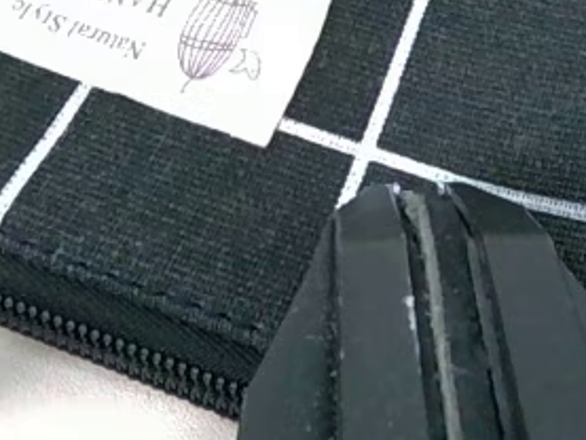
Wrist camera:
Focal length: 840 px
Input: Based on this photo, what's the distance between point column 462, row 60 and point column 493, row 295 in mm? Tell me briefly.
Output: They're about 52 millimeters apart.
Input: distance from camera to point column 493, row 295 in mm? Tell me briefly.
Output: About 70 millimeters.
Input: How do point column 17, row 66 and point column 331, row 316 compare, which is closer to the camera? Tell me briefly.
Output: Point column 331, row 316.
